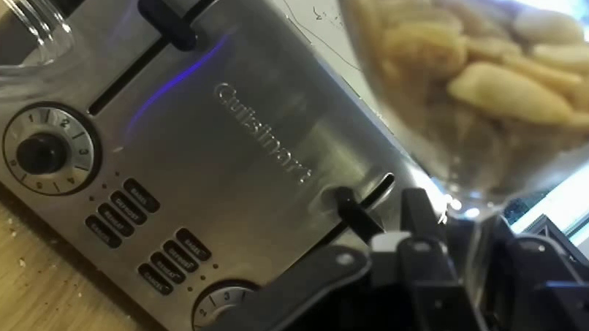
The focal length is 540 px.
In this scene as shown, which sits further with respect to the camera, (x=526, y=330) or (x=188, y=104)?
(x=188, y=104)

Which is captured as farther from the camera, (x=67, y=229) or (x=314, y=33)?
(x=314, y=33)

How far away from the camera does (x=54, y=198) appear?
0.32 meters

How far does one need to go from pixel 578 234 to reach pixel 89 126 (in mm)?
4197

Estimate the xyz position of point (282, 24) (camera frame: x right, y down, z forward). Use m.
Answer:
(-0.006, -0.079, 0.303)

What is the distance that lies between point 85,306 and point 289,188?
131 millimetres

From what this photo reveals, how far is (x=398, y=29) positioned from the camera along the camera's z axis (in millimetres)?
114

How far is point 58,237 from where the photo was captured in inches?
13.42

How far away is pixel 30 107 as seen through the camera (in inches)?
11.95

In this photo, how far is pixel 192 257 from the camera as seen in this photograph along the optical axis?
0.32m

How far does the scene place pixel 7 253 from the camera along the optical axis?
0.30 metres

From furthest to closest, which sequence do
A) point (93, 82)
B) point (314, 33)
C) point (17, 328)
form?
point (314, 33) > point (93, 82) > point (17, 328)

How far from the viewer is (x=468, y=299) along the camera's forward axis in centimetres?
9.7

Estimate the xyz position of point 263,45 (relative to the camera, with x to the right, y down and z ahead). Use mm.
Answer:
(-16, -65, 295)

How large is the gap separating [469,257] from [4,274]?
24.6cm

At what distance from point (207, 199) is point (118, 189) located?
0.05 meters

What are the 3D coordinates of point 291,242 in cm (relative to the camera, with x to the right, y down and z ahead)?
(-0.1, 4.5, 31.2)

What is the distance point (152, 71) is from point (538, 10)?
0.23 metres

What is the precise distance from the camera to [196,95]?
0.978 ft

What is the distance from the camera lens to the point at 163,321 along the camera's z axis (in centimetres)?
32.9

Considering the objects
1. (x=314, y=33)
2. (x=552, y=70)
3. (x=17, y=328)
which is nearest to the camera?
(x=552, y=70)

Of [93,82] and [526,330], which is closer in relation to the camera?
[526,330]

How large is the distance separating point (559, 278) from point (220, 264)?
233 mm
